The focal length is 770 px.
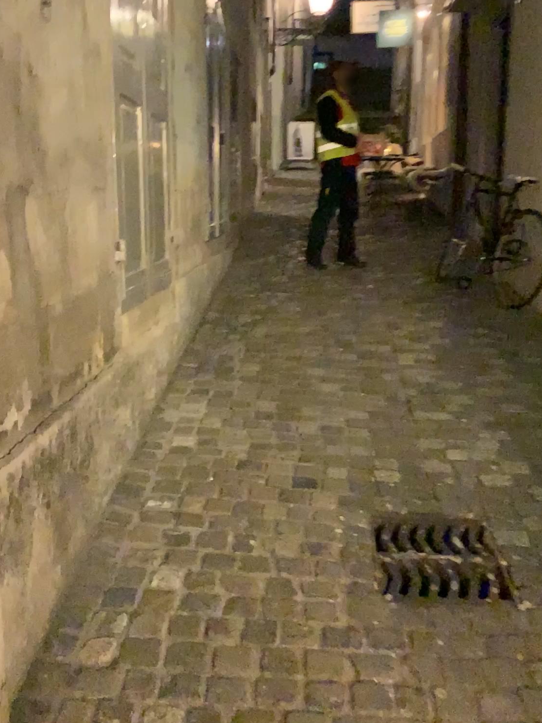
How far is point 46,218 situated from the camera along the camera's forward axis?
2.01 meters

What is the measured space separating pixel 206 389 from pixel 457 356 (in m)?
1.47

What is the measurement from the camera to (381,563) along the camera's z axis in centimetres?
234

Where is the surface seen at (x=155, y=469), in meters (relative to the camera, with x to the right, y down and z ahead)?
(-0.43, 0.40, 2.85)

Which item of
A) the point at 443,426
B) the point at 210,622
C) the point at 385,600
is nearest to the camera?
the point at 210,622

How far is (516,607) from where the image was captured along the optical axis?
6.96 ft

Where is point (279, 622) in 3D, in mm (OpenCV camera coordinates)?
(22, 683, 2033)

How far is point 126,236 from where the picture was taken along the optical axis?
286 cm

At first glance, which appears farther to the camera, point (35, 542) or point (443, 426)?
point (443, 426)

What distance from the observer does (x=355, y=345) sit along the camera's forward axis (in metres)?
4.49

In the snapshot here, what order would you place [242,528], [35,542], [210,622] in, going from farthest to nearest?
[242,528] > [210,622] > [35,542]

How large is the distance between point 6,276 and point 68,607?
2.94ft

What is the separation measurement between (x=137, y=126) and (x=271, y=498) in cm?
151

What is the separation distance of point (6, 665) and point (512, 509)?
1763 mm

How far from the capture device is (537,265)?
493 cm

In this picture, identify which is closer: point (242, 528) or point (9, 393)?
point (9, 393)

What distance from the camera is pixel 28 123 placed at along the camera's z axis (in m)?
1.85

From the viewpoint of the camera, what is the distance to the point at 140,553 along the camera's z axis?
230 centimetres

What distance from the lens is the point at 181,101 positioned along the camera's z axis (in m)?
4.34

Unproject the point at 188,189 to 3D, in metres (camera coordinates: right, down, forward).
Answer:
(-0.51, -1.07, 4.78)

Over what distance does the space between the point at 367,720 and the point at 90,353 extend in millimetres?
1354

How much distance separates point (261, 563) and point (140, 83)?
192cm
